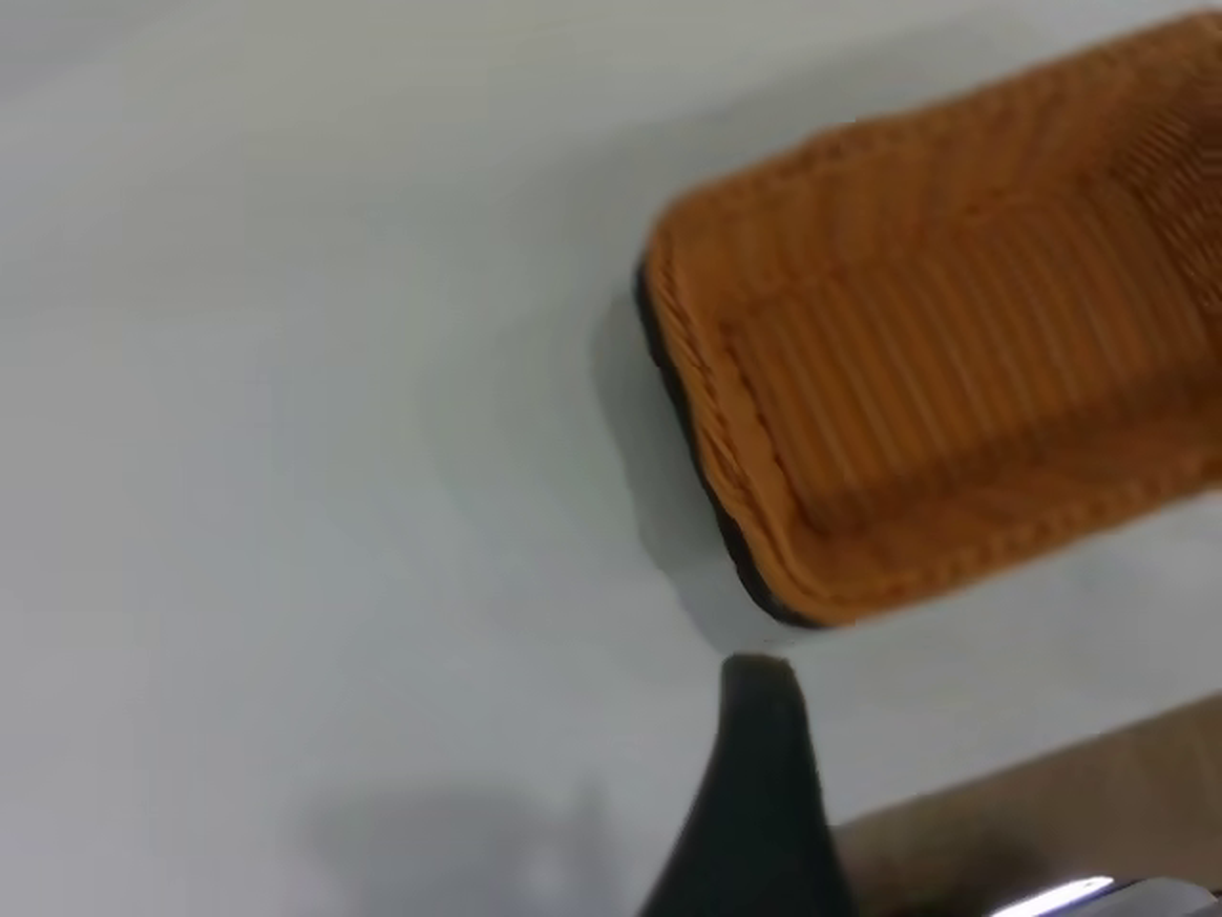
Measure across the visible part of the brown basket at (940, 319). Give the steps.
Physical span: about 19.8 cm
Edges: (919, 111), (1058, 546)
Apparent span = sqrt((1058 - 919)^2 + (546 - 111)^2) = 457 px
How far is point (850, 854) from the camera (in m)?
0.58
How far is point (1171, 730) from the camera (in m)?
0.61
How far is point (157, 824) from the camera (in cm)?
55.0
